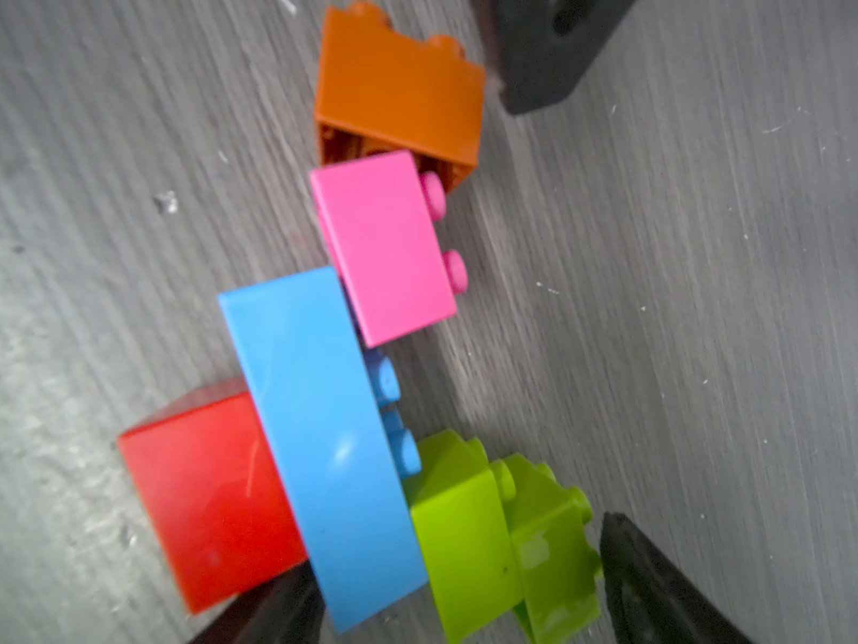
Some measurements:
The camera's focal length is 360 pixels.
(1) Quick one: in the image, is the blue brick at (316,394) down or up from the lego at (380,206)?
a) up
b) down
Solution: b)
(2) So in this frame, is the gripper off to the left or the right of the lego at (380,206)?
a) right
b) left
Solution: a)
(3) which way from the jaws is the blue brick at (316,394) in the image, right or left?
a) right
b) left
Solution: b)
